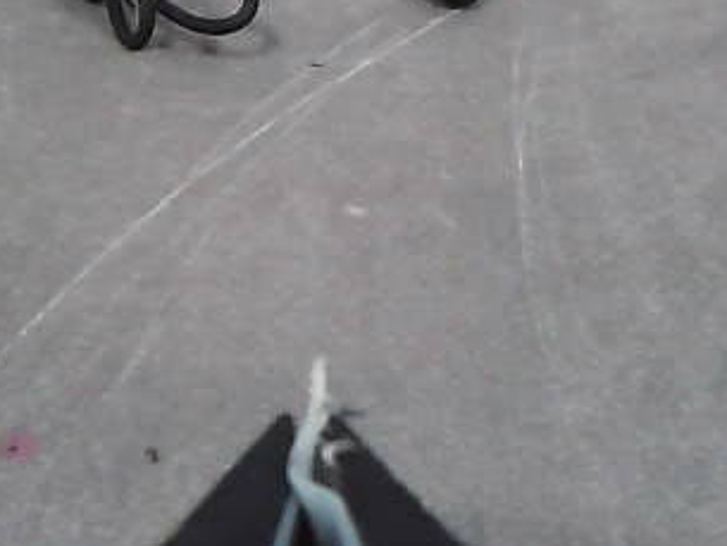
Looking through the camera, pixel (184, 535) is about 0.10 m away.
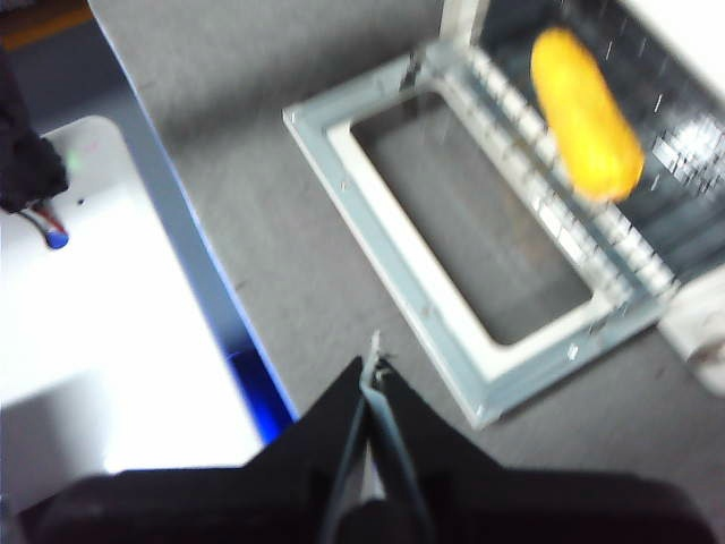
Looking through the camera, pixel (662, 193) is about 0.40 m away.
